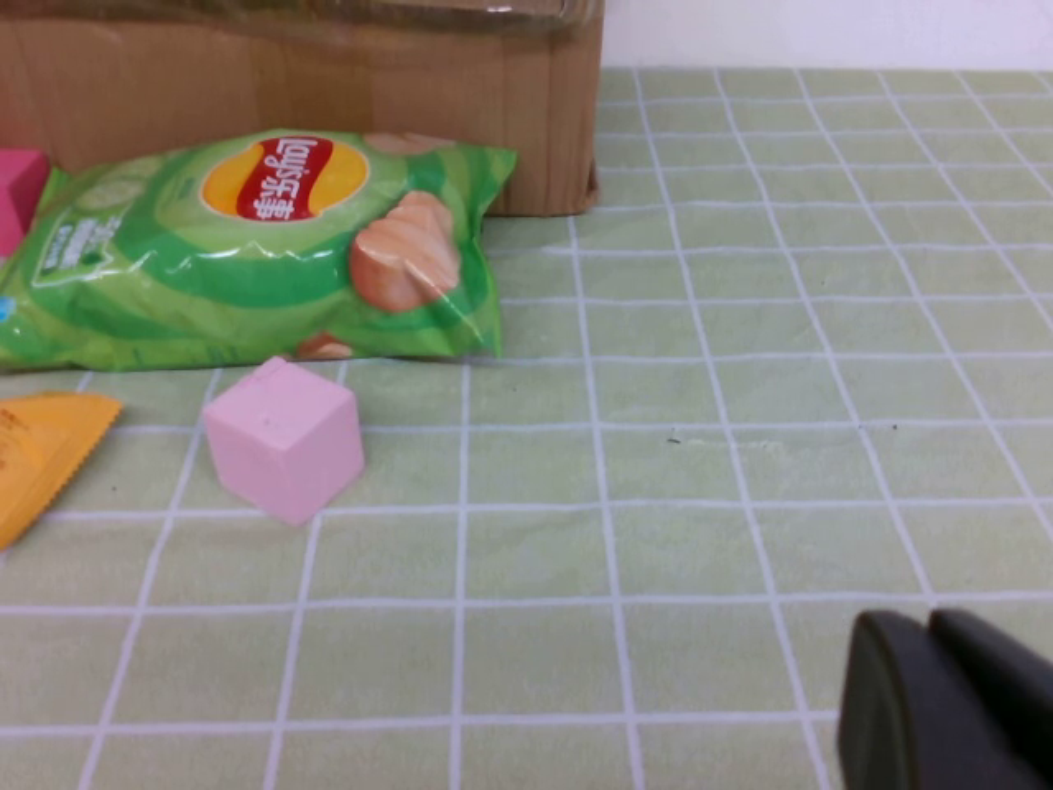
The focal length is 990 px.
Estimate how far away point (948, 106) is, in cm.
58.6
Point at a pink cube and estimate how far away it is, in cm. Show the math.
Position in the image: (283, 435)
Edge pixels: (227, 490), (344, 386)
Size in pixels = √((344 − 227)² + (490 − 386)²) = 157 px
Real size ≈ 5.5 cm
Depth = focal length × real size ÷ size in pixels = 990 × 5.5 ÷ 157 = 34.7 cm
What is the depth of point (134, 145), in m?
0.464
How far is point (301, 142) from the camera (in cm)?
41.6
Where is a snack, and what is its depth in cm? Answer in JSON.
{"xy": [41, 463], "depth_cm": 33.3}
